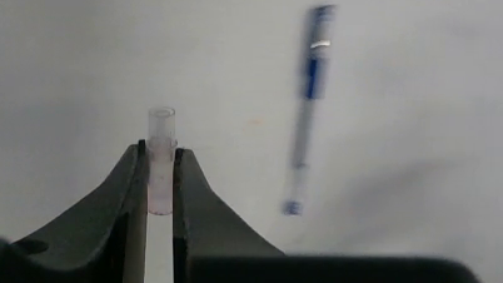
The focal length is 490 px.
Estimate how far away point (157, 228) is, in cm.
8.6
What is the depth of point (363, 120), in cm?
38.2
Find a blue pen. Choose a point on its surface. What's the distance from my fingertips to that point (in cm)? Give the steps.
Where the fingertips would meet: at (163, 158), depth ≈ 14.9 cm
Blue pen: at (323, 15), depth ≈ 33.4 cm
Forward = object depth − fingertip depth = 33.4 − 14.9 = 18.5 cm
Right of the fingertips ≈ 10.2 cm
Down from the fingertips ≈ -7.5 cm
Distance = √(forward² + right² + down²) = √(18.5² + 10.2² + (-7.5)²) = 22.4 cm
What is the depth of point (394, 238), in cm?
44.1
